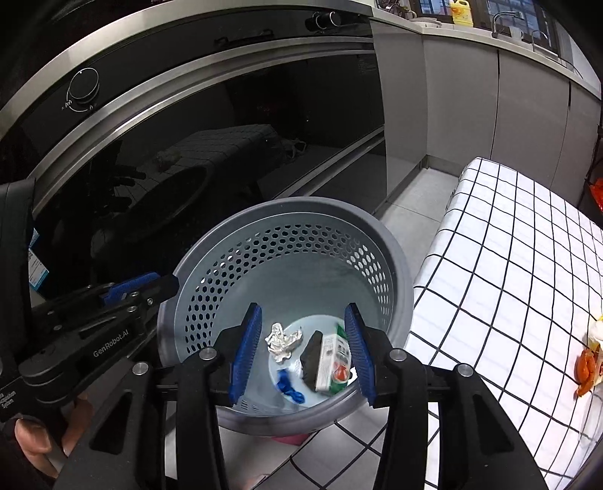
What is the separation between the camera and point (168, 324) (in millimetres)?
214

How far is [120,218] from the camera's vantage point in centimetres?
24.5

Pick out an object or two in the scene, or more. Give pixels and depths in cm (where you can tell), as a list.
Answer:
- blue ribbon (287,388): 36.5 cm
- grey perforated wastebasket (396,260): 19.1 cm
- black-and-white checked cloth (509,271)
- crumpled white wad (281,341): 40.7 cm

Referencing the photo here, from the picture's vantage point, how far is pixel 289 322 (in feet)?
1.421

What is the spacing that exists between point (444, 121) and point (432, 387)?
3.921ft

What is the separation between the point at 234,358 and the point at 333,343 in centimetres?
31.6

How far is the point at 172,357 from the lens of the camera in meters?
0.186

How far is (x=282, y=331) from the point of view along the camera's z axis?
42.1 cm

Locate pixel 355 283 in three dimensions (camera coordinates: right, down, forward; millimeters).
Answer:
(74, 36, 316)

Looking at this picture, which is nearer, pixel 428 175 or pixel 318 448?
pixel 318 448

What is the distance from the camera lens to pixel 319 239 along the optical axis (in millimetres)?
317

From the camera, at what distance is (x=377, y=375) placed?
71 mm

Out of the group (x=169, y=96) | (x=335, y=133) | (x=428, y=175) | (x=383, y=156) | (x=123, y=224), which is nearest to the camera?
(x=169, y=96)

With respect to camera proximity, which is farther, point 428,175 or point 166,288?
point 428,175

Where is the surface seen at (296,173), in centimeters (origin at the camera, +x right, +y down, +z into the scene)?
(-1.3, -17.0, 44.9)

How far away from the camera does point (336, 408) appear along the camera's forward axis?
0.130 meters

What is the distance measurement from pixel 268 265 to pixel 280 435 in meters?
0.258

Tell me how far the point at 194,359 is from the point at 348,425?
127 mm
